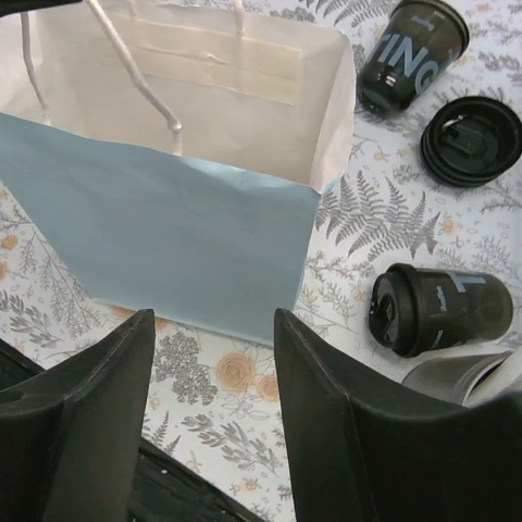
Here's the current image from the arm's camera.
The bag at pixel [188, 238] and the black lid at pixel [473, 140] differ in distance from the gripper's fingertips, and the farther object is the black lid.
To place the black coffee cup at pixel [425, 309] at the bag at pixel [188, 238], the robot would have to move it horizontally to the left in the image.
